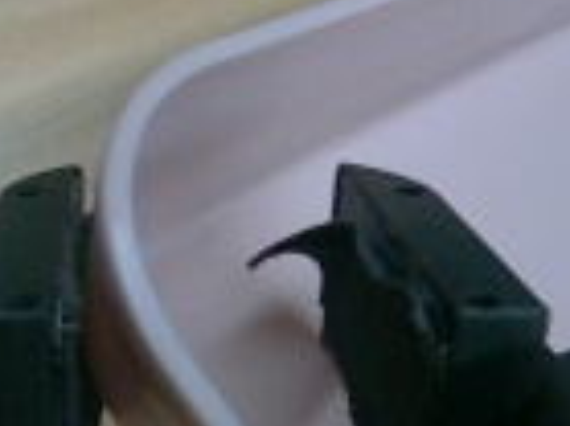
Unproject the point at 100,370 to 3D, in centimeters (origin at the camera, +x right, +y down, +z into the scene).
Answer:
(-2.0, 1.7, 9.2)

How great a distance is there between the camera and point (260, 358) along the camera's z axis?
0.145 meters

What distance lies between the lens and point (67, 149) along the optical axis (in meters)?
0.217

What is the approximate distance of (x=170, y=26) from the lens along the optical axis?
0.834 ft

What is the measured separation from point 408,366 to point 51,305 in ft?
0.117

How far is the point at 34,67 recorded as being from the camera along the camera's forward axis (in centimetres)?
22.3

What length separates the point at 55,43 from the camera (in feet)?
0.756

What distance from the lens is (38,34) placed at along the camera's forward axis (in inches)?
9.02

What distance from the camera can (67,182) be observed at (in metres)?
0.106

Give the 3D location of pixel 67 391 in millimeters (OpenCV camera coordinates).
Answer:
(-21, 17, 82)

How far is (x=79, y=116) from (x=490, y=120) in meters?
0.098

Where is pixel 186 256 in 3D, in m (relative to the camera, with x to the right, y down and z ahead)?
(-0.017, 0.007, 0.147)

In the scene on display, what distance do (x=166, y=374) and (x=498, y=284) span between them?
0.107 feet

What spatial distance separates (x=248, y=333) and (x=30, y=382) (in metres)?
0.070

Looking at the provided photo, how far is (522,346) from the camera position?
0.084 meters

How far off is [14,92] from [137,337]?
147 mm

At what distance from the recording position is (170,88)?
0.104 metres

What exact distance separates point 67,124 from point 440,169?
92 millimetres
